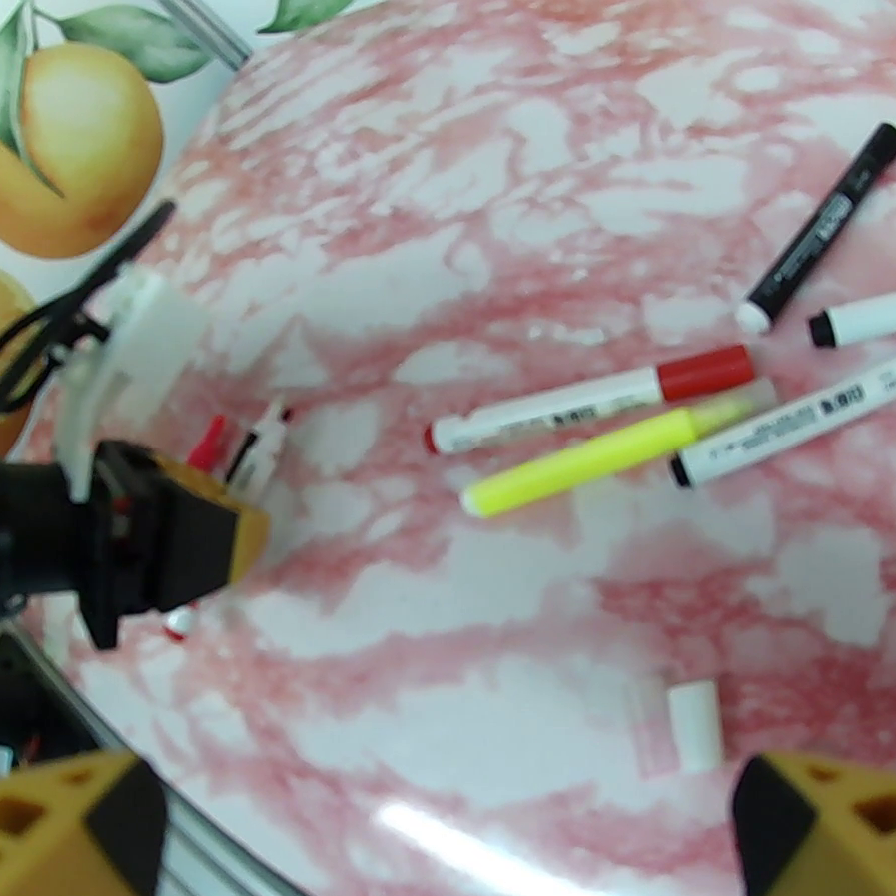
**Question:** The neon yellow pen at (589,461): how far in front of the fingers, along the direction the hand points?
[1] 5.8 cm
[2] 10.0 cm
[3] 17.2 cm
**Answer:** [3] 17.2 cm

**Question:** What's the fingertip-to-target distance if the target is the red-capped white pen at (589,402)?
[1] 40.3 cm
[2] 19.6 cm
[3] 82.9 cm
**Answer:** [2] 19.6 cm

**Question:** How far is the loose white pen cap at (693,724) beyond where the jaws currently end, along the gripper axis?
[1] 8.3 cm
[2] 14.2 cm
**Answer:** [1] 8.3 cm

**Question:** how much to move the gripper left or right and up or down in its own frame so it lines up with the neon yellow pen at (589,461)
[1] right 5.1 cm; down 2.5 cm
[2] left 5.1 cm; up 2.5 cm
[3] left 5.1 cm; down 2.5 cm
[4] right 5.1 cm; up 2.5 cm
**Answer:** [1] right 5.1 cm; down 2.5 cm

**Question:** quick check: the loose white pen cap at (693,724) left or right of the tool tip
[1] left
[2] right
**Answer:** [2] right

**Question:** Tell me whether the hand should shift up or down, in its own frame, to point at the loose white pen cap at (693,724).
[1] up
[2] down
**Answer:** [2] down

